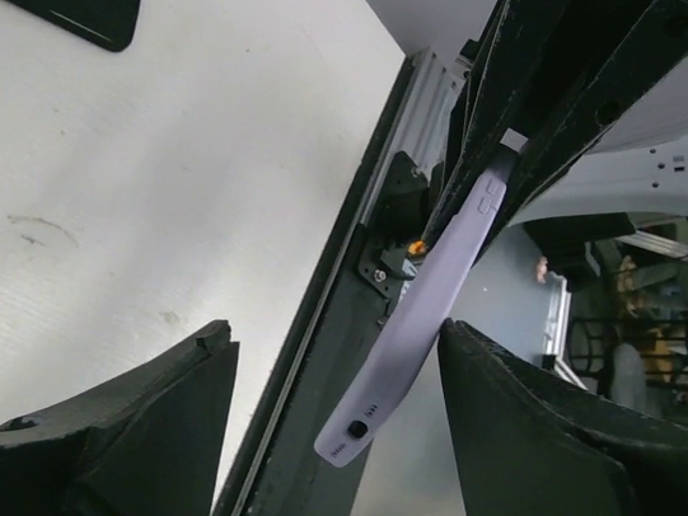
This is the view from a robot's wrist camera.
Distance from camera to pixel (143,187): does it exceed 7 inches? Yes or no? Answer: Yes.
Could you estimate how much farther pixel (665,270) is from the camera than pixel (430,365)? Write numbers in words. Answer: Eighty inches.
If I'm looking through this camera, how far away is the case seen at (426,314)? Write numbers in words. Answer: Six inches.
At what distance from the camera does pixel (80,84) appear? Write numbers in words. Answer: Fifteen inches.
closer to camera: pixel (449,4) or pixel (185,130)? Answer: Pixel (185,130).
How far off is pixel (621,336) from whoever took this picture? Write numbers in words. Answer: One hundred eleven inches.
